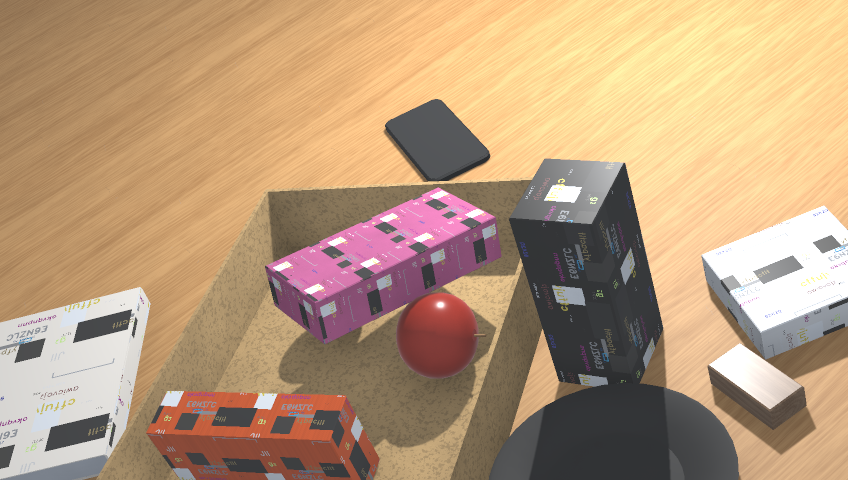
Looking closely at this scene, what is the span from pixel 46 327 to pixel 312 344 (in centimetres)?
29.7

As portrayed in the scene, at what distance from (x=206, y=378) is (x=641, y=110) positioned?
1.727 feet

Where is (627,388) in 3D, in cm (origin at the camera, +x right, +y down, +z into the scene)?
(16.2, 11.8, 102.2)

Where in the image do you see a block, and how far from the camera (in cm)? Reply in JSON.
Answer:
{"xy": [757, 386], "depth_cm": 97.7}

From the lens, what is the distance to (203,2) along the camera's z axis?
6.076 feet

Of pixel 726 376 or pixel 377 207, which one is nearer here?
pixel 726 376

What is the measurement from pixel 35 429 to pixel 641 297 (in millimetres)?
566

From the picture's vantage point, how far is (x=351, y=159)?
4.666ft

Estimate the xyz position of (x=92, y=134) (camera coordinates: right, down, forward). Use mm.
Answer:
(-423, -135, 1638)

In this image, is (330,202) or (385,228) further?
(330,202)

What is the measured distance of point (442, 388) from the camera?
1100 mm

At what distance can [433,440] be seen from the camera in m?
1.056

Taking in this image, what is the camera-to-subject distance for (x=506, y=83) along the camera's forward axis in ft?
4.767

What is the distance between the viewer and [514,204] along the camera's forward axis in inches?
47.13

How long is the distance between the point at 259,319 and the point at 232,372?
7.0cm

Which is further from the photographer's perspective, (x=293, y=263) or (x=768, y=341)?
(x=293, y=263)

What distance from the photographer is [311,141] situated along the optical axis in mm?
1475

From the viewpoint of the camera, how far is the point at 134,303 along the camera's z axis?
128.6 cm

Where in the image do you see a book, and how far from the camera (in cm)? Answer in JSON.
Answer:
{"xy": [68, 386], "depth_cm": 121.3}
